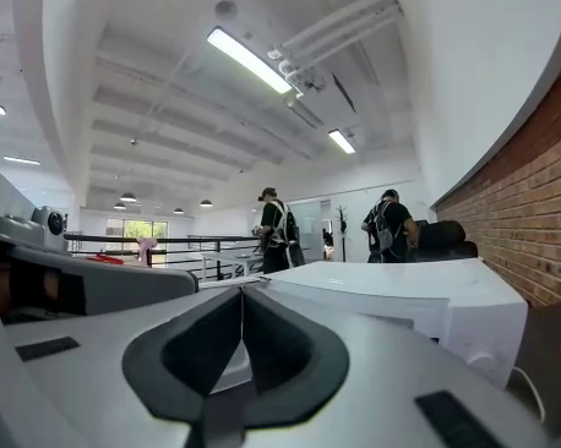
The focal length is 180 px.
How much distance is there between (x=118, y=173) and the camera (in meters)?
3.976

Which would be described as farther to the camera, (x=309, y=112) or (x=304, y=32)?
(x=309, y=112)

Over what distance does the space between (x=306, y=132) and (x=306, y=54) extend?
273.9 centimetres

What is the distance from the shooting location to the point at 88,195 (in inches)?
147.11

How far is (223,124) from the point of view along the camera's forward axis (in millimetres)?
3392

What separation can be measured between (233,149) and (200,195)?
1.842 meters

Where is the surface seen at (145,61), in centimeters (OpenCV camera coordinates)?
(-173.0, -215.8, 145.1)

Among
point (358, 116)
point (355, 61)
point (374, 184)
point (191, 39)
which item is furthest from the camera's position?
point (374, 184)

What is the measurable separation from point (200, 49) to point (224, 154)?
10.388ft

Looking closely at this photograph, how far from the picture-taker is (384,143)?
408.2cm

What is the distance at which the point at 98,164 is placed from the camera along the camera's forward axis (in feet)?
11.213

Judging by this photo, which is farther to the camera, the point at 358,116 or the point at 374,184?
the point at 374,184

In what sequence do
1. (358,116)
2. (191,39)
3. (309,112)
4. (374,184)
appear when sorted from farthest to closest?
(374,184), (358,116), (309,112), (191,39)

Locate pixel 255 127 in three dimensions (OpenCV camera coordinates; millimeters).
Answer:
(-473, -2000, 3489)

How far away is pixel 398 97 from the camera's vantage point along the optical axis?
8.161 feet

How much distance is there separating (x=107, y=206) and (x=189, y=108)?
13.695 ft

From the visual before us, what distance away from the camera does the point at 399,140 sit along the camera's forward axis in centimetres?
388.9

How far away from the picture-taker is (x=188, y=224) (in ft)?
16.127

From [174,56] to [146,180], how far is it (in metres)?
4.147

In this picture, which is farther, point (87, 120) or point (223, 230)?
point (223, 230)

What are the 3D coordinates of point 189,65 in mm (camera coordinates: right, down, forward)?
(-1164, -2158, 1742)

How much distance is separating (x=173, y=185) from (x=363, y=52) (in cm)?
563.2

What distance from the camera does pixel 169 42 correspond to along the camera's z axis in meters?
1.298
